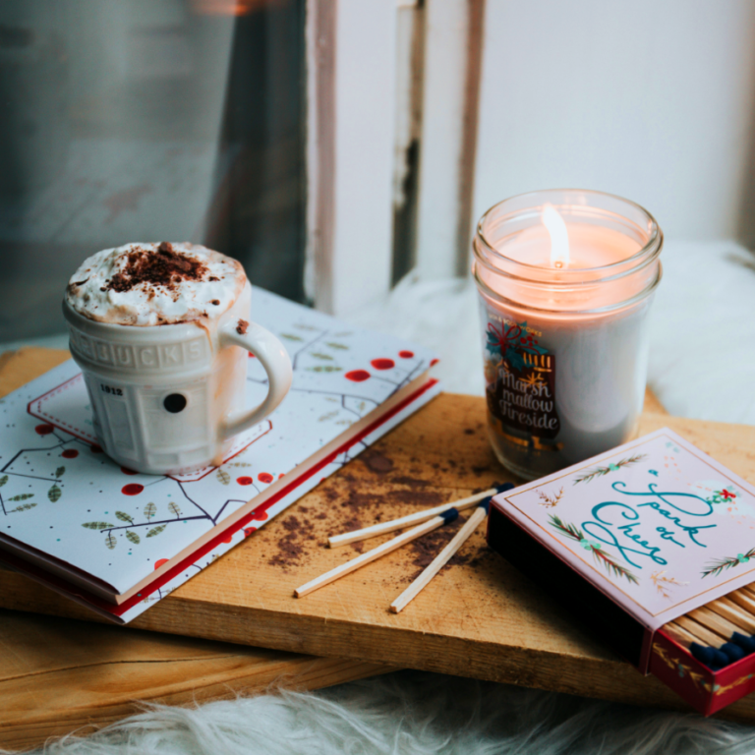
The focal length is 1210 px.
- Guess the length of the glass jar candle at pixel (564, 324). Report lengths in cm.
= 11.9
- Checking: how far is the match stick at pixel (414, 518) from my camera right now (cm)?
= 50.8
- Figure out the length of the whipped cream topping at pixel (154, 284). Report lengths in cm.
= 7.0
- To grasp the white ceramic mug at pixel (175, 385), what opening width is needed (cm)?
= 7.9
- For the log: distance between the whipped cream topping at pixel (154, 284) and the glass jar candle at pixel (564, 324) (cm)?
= 16.3
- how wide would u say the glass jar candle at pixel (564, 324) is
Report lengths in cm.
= 7.0
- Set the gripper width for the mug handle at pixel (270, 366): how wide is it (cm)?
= 3.0
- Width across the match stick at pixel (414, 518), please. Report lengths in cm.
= 0.4
